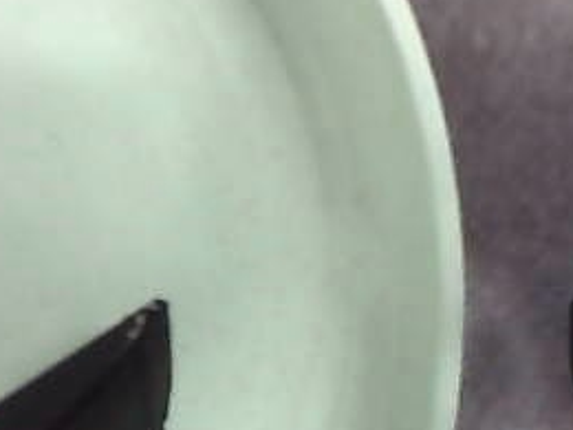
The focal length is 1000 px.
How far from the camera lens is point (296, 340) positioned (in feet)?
0.536

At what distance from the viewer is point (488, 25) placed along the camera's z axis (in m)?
0.160

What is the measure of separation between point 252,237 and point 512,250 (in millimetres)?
42

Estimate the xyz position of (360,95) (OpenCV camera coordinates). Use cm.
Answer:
(1.1, -1.8, 15.0)

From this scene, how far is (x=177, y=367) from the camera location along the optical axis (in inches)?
6.64

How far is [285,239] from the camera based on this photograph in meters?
0.163

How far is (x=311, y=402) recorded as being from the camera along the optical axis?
16.2 centimetres

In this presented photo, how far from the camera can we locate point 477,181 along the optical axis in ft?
0.531

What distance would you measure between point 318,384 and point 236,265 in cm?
2.3

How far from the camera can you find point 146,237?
0.169 metres

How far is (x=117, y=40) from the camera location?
0.553ft

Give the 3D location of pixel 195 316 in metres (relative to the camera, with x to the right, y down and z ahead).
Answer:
(-0.015, 0.016, 0.168)

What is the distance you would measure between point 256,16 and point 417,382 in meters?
0.062

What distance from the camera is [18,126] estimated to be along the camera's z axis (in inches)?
6.84

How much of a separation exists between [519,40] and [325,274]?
4.9 cm

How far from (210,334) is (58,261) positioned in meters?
0.029

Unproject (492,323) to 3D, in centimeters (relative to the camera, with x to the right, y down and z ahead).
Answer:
(3.4, 1.8, 16.3)
